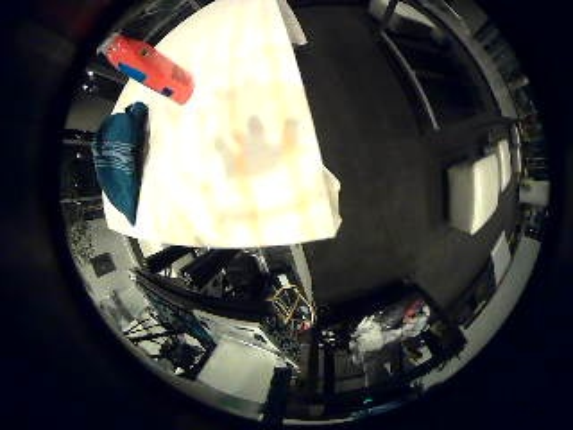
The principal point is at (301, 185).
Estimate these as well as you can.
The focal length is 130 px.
Q: Could you check which is nearer to the camera, the surface at column 203, row 196 or the surface at column 394, row 190? Reply in plain English.
A: That's the surface at column 203, row 196.
Q: Distance from camera to the surface at column 226, row 99: does it exceed 10 cm?
A: yes
Q: Could you tell me how far apart the surface at column 226, row 99 and the surface at column 230, row 149 really are? A rough figure will do. Reply in plain English.
A: approx 8 cm
Q: What's the z-distance of the surface at column 188, row 233 from the camera? A rough figure will do. Reply in plain English.
A: Roughly 17 cm from the viewpoint.
Q: depth of the surface at column 230, row 149
A rough figure will do. Reply in plain English.
A: Its depth is about 16 cm.
Q: How far away does the surface at column 264, row 235 sit from the point where this was shot? A rough figure will do. Reply in plain English.
A: Roughly 16 cm from the viewpoint.
